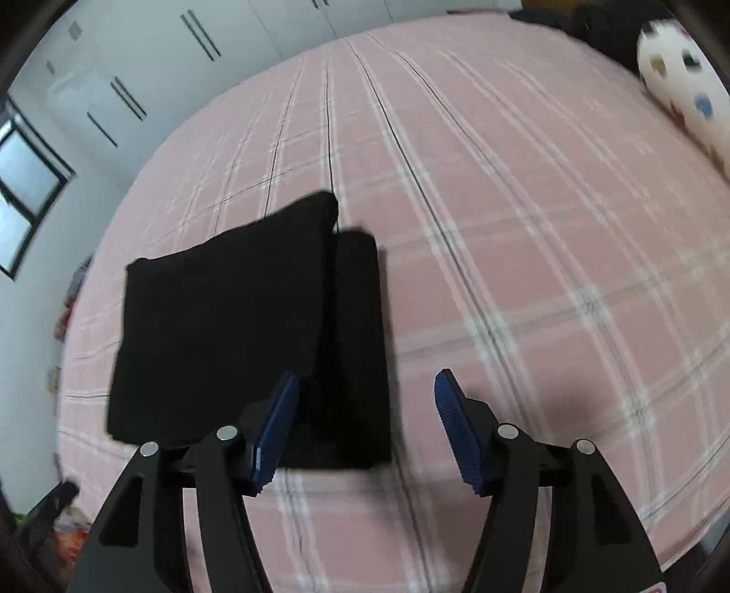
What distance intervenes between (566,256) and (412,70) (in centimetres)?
44.6

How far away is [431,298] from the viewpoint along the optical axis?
189 millimetres

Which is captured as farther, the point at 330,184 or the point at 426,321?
the point at 330,184

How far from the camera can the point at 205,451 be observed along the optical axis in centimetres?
6.5

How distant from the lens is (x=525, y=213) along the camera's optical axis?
0.196 meters

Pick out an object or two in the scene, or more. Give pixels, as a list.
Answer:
- pants (237, 319)
- white spotted pillow (685, 91)

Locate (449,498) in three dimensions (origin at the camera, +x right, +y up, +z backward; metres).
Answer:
(0.047, -0.112, -0.131)

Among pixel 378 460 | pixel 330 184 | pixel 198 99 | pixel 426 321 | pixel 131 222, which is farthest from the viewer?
pixel 198 99

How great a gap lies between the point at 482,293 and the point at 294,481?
0.181 metres

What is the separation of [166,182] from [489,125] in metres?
0.684

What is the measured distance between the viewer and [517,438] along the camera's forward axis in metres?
0.072

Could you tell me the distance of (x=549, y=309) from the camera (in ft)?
0.527

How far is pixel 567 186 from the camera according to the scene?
7.71 inches

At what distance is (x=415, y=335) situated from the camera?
0.182 metres

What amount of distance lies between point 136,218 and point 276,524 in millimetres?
715

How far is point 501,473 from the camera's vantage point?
0.062 metres

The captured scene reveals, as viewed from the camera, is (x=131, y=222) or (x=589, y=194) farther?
(x=131, y=222)

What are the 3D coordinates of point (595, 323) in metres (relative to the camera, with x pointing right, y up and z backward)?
(0.154, -0.012, -0.145)
